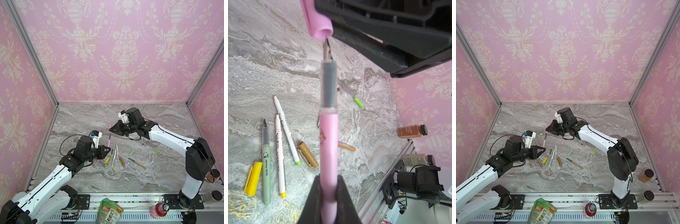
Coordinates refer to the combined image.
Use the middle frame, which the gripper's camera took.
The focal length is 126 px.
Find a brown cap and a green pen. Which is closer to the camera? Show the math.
Brown cap: at (307, 154), depth: about 24.9 cm
Green pen: at (266, 164), depth: about 19.7 cm
Depths: 19.7 < 24.9
Answer: green pen
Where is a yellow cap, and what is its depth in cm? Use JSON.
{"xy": [253, 178], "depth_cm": 18.3}
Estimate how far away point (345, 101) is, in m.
0.384
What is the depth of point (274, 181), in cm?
20.8
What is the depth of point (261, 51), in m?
0.247
